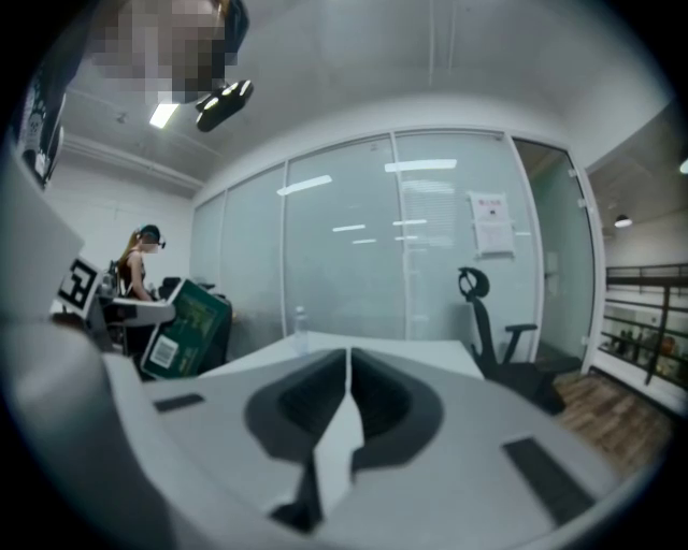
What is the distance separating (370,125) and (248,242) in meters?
1.73

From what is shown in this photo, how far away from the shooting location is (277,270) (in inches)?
57.31

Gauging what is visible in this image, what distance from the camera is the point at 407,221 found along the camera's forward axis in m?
1.11

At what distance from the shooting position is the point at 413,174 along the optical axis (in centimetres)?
109.5

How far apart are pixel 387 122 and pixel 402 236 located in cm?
114.3

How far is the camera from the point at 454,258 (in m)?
1.01

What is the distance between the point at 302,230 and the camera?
1380 millimetres

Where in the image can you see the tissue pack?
(188, 328)

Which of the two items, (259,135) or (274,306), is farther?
(259,135)

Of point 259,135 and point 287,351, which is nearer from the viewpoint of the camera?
point 287,351

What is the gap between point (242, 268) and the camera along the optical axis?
5.302 ft

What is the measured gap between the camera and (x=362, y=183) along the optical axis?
3.999 feet

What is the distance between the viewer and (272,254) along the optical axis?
4.858ft

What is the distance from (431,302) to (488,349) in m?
0.53

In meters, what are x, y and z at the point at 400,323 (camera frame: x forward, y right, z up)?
(1.107, 0.372, -0.380)

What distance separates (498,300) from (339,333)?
1.23m

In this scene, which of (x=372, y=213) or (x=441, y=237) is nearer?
(x=441, y=237)

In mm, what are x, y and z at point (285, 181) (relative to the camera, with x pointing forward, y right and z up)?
(1462, -652, 929)
